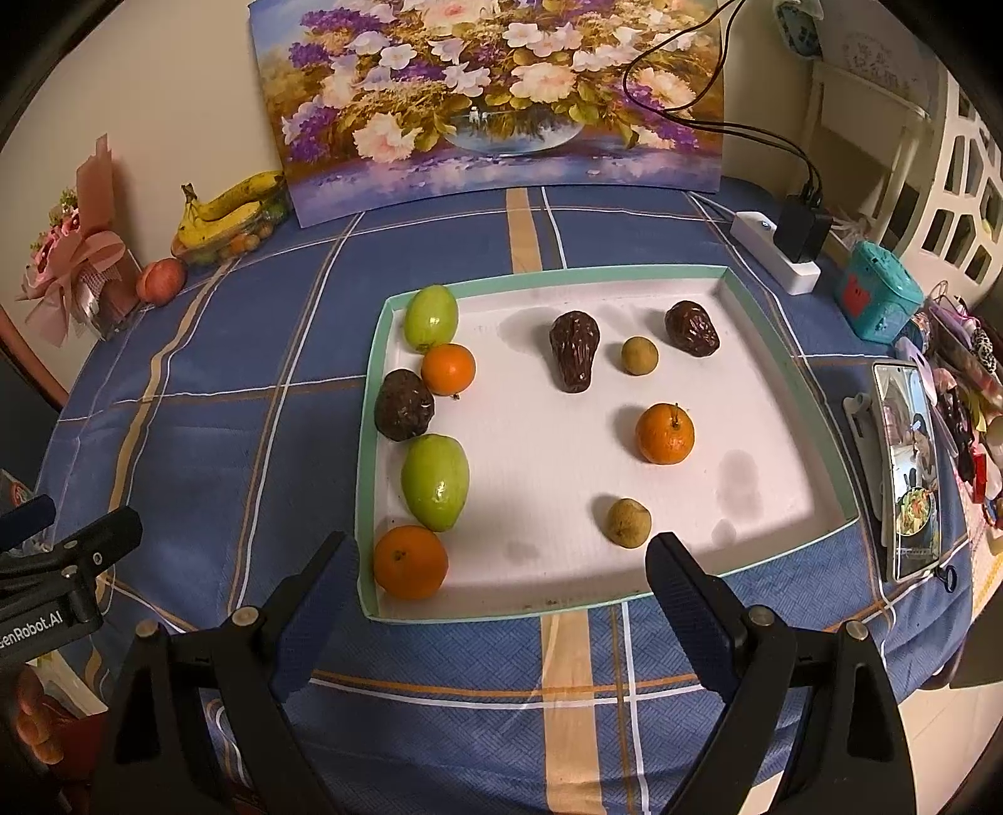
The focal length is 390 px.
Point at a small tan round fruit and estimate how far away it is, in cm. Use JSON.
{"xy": [628, 521], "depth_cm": 18.5}
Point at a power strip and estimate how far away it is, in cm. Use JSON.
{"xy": [753, 230], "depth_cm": 30.5}
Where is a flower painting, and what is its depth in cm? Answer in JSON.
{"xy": [468, 128], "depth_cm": 35.4}
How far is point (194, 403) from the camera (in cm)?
28.7
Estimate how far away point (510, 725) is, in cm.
14.8
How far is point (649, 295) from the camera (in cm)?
28.9
